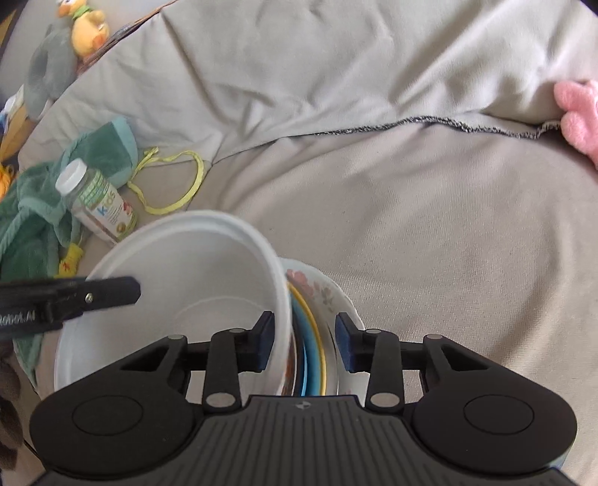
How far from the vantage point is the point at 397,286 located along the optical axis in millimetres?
224

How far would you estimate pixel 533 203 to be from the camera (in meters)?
0.215

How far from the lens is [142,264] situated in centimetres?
14.9

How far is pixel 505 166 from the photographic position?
0.814ft

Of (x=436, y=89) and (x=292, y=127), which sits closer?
(x=436, y=89)

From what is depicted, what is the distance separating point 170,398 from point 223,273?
4.46 inches

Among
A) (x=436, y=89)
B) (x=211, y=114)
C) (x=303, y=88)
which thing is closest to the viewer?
(x=436, y=89)

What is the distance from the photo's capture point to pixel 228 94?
0.399 m

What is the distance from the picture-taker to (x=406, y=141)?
31.3cm

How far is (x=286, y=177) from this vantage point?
0.333 m

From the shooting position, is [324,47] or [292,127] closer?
[324,47]

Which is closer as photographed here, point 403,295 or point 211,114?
point 403,295

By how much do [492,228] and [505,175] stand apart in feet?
0.263

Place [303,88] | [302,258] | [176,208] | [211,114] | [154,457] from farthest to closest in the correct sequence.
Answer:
[211,114], [176,208], [303,88], [302,258], [154,457]

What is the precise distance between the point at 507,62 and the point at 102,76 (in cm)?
71.5

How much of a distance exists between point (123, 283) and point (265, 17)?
0.367m

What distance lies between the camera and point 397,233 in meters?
0.250

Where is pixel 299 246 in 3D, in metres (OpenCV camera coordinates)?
(-0.005, -0.006, 0.278)

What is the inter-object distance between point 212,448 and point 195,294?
5.52 inches

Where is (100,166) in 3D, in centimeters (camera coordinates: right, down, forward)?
(-41.8, -17.6, 44.1)

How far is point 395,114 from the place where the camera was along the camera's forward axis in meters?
0.331

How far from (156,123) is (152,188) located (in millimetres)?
145

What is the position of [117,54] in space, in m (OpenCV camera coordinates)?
(-0.363, -0.384, 0.344)
